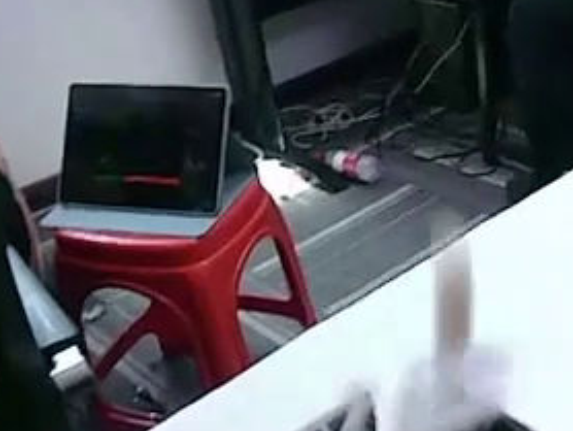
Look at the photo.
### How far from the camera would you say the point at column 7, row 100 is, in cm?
Its depth is about 212 centimeters.

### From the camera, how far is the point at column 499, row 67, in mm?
2062 millimeters from the camera.

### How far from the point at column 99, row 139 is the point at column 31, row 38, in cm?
roughly 89 centimeters

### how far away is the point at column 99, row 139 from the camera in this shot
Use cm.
Roughly 131 centimeters from the viewpoint.

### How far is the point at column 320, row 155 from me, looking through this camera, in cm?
Somewhere near 218 centimeters.

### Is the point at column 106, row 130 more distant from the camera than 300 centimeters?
No

